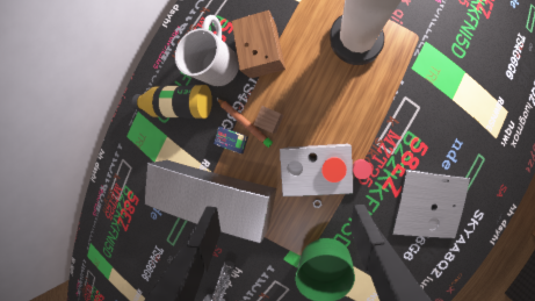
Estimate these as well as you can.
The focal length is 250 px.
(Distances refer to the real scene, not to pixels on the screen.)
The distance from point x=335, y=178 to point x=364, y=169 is 2.5 inches.
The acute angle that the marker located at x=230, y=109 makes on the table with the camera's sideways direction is 40 deg.
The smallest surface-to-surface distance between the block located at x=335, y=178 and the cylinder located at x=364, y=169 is 0.2 inches.
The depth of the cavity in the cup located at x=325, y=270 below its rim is 2.4 inches.
